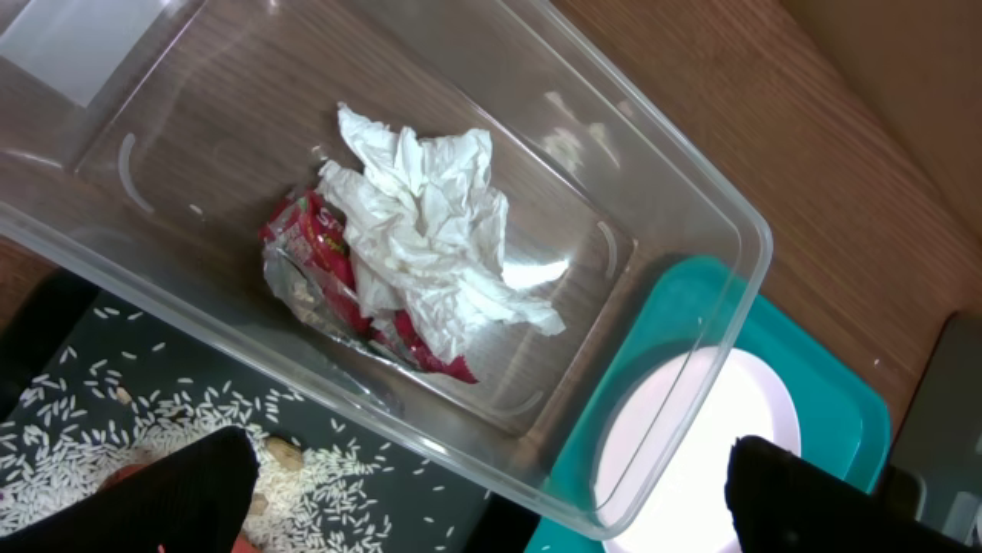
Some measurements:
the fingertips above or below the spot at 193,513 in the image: above
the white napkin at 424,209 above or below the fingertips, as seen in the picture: above
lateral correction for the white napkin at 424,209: left
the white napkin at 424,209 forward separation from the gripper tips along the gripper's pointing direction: 7in
